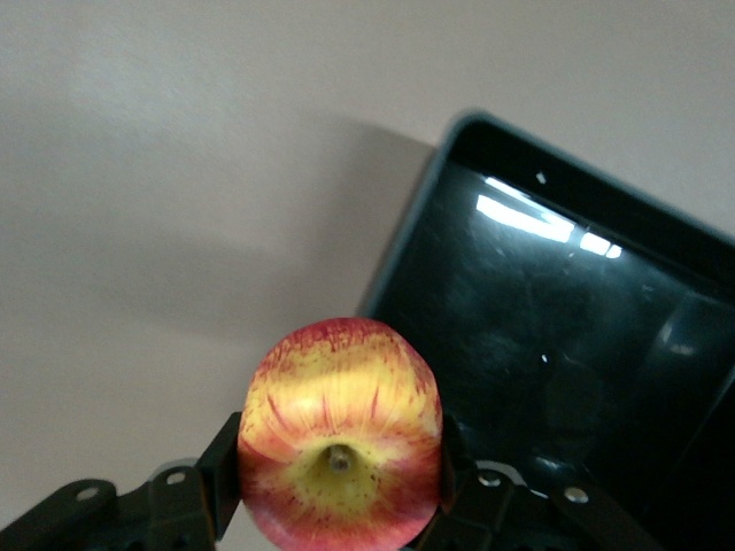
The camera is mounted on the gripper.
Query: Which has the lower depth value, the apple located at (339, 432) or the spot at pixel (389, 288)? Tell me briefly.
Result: The apple located at (339, 432).
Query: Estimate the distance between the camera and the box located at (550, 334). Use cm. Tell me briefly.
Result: Close to 34.3 centimetres.
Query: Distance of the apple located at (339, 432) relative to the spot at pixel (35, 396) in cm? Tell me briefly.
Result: Straight line: 33.6 centimetres.
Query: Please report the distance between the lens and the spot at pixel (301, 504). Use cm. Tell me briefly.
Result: It's roughly 12.7 centimetres from the lens.
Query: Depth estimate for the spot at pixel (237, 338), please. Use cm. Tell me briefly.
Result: Roughly 33.8 centimetres.
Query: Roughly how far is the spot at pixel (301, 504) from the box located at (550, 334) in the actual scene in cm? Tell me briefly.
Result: Best guess: 26.9 centimetres.
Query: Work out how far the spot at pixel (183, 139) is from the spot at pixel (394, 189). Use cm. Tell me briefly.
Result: Just about 15.1 centimetres.
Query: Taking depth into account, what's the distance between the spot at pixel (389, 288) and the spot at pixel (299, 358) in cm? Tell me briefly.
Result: About 19.8 centimetres.
